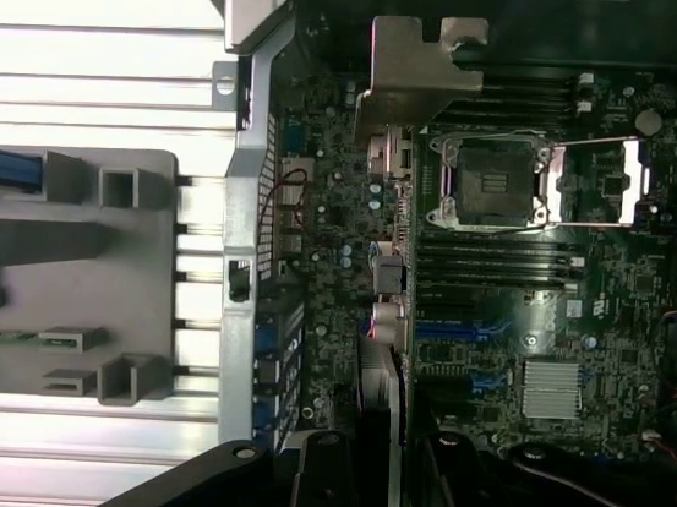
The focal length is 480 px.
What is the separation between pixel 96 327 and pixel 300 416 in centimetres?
18.7

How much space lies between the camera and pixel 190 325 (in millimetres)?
411

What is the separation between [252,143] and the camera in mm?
243

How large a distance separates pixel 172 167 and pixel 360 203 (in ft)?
0.52

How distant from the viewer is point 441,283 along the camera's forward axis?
371 mm

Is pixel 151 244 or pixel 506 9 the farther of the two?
pixel 151 244

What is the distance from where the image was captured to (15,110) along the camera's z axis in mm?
411

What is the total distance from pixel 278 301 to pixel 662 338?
300 millimetres

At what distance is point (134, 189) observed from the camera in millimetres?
363

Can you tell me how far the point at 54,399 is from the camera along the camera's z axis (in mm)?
420

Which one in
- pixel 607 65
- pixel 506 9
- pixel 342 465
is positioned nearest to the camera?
pixel 342 465

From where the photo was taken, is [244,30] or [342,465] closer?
[342,465]

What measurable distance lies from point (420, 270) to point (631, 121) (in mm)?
197

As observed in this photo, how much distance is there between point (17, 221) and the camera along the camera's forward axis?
0.31m

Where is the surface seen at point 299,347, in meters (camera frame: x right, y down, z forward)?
(-0.029, 0.070, 0.363)

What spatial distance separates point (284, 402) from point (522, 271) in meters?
0.20

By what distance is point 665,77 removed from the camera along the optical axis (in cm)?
35.5

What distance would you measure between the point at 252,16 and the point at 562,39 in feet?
0.70

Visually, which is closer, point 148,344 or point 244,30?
point 244,30

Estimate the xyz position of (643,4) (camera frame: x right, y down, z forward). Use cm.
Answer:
(17.0, -13.9, 26.0)

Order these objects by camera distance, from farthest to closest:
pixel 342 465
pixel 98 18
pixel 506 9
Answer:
1. pixel 98 18
2. pixel 506 9
3. pixel 342 465

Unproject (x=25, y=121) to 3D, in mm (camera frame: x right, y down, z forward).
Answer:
(-263, -110, 411)

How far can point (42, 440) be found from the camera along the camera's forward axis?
0.42 meters
